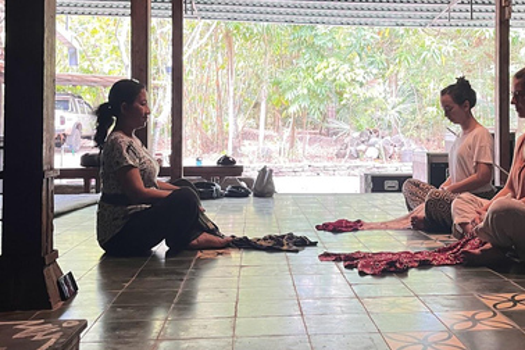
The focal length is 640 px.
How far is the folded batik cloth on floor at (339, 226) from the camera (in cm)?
517.2
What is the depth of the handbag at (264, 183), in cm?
788.7
